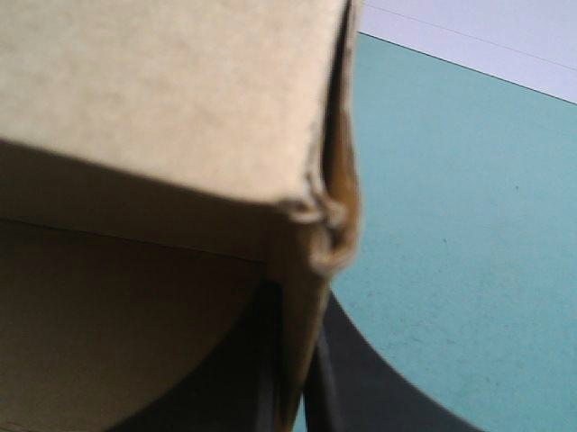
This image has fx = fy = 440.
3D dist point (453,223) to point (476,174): 59 mm
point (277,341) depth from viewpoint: 89 mm
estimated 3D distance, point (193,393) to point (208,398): 3 mm
